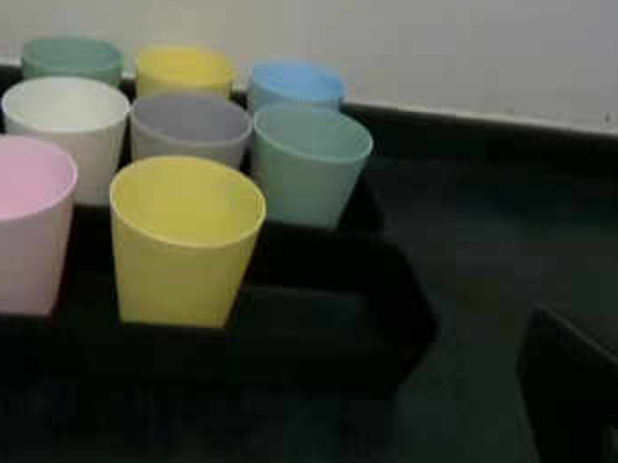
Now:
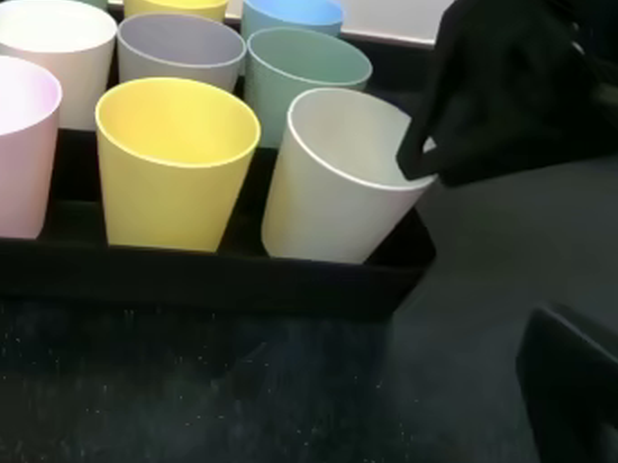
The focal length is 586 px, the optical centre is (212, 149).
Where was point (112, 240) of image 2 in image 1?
[124, 316]
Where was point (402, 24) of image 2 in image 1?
[399, 95]
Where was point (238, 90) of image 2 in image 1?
[245, 165]
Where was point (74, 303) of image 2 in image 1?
[87, 378]
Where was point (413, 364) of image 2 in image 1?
[421, 440]
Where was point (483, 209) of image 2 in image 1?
[487, 278]
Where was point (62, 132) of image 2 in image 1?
[77, 208]
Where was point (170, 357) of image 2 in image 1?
[180, 434]
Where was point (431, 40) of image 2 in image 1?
[430, 110]
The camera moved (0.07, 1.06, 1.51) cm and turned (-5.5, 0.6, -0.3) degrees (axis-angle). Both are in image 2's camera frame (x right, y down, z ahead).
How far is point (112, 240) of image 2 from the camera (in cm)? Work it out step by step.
In image 1: (124, 316)
Lens distortion: small
Corrected for the turn = (124, 316) rotated by (5.5, -0.6, 0.3) degrees = (119, 256)
Parallax in y = 256 − 240 = 16 px
Pixels from centre = 256 − 149 = 107 px
Depth = (focal length × move down − pixels from centre × move ahead) / parallax = (586 × 1.06 − 107 × 1.51) / 16 = (621.16 − 161.57) / 16 = 459.59 / 16 = 28.7 cm
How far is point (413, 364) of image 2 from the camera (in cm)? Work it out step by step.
In image 1: (421, 440)
Lens distortion: small
Corrected for the turn = (421, 440) rotated by (5.5, -0.6, 0.3) degrees = (404, 373)
Parallax in x = 404 − 413 = -9 px, too small to triangulate
Estimated depth ≈ 28.0 cm
